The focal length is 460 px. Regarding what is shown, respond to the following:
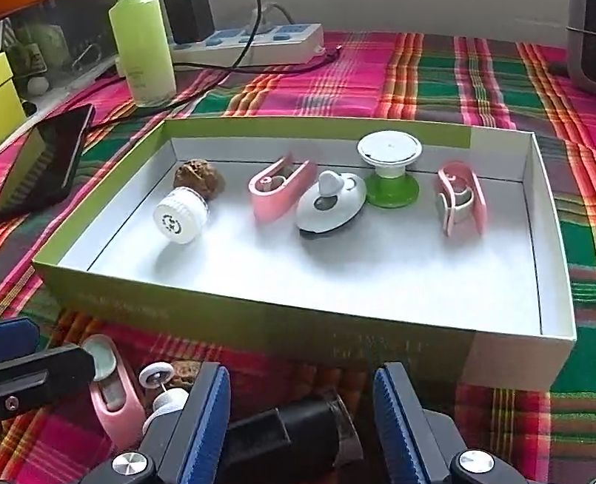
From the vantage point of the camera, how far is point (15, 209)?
0.999 ft

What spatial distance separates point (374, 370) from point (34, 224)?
0.263 meters

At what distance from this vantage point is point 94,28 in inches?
23.38

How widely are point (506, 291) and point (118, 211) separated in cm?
22.0

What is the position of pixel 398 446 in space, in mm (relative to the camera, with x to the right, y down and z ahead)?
(21, 43, 88)

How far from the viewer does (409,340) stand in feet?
0.502

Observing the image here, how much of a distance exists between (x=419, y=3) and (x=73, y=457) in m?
0.623

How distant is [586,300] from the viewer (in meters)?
0.183

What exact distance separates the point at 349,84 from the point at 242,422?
32.7cm

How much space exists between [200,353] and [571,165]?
0.850 ft

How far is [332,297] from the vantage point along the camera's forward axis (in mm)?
208

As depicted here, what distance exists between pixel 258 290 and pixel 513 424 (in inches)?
5.08

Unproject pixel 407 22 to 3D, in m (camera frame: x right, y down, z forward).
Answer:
(0.150, -0.304, 0.566)

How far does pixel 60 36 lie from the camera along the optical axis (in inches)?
21.06

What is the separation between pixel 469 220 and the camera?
0.233 metres

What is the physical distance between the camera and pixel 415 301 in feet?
0.652

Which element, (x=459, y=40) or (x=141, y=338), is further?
(x=459, y=40)

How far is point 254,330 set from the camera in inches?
6.92

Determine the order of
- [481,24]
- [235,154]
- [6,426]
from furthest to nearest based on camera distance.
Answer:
[481,24]
[235,154]
[6,426]

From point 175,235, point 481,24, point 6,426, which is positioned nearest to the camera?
point 6,426

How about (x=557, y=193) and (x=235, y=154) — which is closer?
(x=557, y=193)

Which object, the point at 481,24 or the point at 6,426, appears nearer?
the point at 6,426

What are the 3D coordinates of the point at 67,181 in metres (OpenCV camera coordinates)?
(-0.177, -0.048, 0.318)
